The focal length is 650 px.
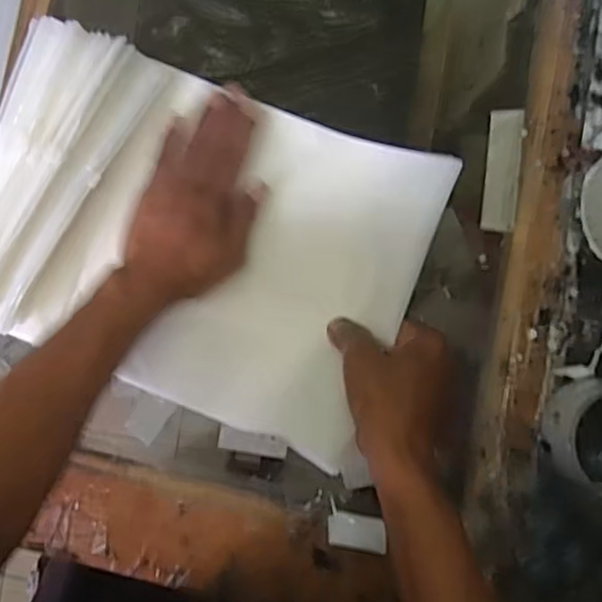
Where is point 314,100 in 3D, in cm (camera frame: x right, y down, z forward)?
(1.0, -17.2, 55.1)

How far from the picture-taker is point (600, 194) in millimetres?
534

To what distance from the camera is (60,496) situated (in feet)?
1.706

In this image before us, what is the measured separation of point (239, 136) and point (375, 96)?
122 millimetres

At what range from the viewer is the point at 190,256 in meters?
0.487

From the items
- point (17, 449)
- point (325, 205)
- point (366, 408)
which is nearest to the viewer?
point (17, 449)

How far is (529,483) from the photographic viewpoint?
552 mm

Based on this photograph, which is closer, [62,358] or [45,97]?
[62,358]

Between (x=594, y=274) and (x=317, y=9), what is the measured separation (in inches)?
12.17

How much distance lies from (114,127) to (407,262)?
9.67 inches

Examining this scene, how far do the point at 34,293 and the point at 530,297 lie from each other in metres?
0.392

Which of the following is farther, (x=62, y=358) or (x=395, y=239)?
(x=395, y=239)

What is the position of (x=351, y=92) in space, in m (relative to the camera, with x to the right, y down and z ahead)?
(0.041, -0.178, 0.551)

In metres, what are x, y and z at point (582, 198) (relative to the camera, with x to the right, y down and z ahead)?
(0.217, -0.084, 0.553)

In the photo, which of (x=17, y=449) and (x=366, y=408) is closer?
(x=17, y=449)

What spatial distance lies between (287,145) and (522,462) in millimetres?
302

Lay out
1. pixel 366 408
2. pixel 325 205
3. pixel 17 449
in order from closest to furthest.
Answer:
pixel 17 449 < pixel 366 408 < pixel 325 205

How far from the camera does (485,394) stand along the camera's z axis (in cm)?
55.5

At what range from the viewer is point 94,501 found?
1.717 ft

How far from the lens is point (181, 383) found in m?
0.505

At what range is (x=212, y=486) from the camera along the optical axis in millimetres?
538

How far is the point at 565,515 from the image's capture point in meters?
0.560

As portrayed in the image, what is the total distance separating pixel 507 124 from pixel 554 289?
0.137m
